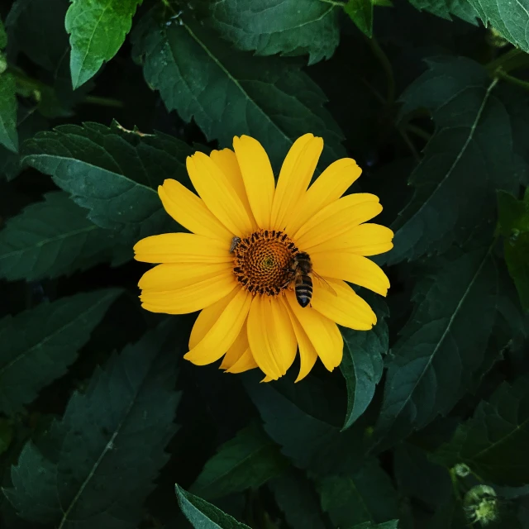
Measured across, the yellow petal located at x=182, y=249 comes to 0.007 metres.
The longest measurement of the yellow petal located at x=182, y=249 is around 0.023 metres.
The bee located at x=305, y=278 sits 0.219 metres from the camera.
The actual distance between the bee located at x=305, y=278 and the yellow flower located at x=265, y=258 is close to 0.014 metres.
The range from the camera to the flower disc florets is 0.226 metres.
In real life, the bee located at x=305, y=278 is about 0.012 metres long.
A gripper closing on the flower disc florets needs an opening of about 0.016 metres.
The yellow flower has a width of 0.063 metres.
